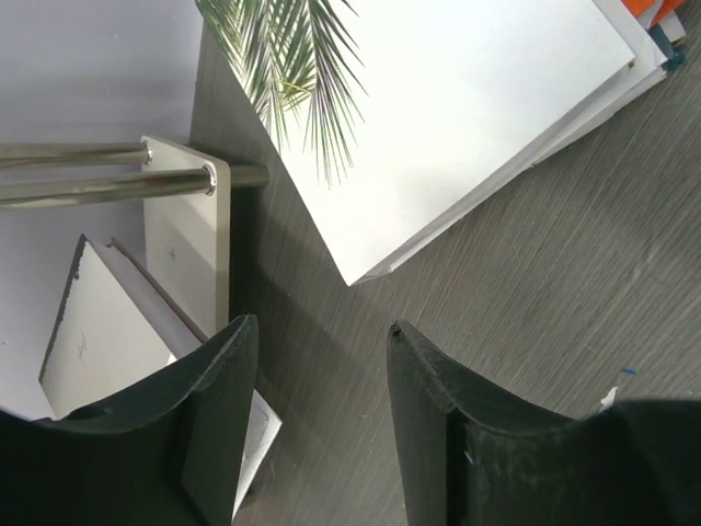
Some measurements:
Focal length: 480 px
Order the spot at pixel column 446, row 411 and the spot at pixel column 498, row 181 by distance to the camera: which is closest?
1. the spot at pixel column 446, row 411
2. the spot at pixel column 498, row 181
Answer: 1. the spot at pixel column 446, row 411
How far is the spot at pixel column 446, row 411 away from the spot at pixel column 215, row 136?
1. 28.1 cm
2. 14.2 cm
3. 55.3 cm
Answer: 3. 55.3 cm
what depth is the spot at pixel column 381, row 459 at
1. 71.7 cm
2. 44.1 cm
Answer: 2. 44.1 cm
